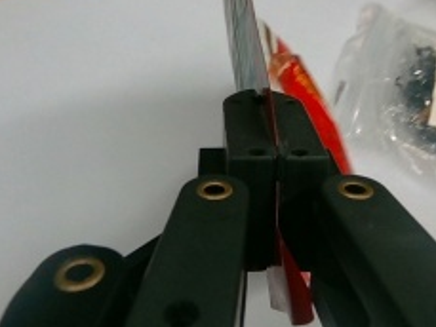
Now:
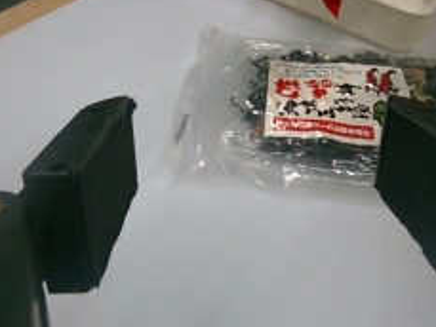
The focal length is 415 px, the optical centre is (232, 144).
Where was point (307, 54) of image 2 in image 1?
out of view
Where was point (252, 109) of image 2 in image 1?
[417, 94]
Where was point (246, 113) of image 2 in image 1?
[411, 96]
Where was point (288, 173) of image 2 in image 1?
out of view
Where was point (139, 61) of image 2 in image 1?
[299, 17]
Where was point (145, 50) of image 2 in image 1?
[306, 8]
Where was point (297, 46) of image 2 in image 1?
out of view
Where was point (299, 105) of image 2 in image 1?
out of view
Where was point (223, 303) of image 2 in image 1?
hidden
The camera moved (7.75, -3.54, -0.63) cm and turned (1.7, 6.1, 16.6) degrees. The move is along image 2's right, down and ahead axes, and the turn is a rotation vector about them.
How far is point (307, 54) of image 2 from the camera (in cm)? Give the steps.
Match in image 1: out of view, so can't triangulate
Depth by eye ≈ 40.2 cm
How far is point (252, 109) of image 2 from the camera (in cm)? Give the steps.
Match in image 1: (417, 94)
Lens distortion: small
Without the rotation = (417, 94) rotated by (-1.7, -6.1, -16.6) degrees = (347, 66)
Disparity in x = 347 - 252 = 95 px
Pixels from centre = 347 - 232 = 115 px
Depth = (focal length * move right - pixels from centre * move ahead) / disparity = (415 * 7.75 - 115 * (-0.63)) / 95 = (3216.25 - (-72.45)) / 95 = 3288.7 / 95 = 34.6 cm
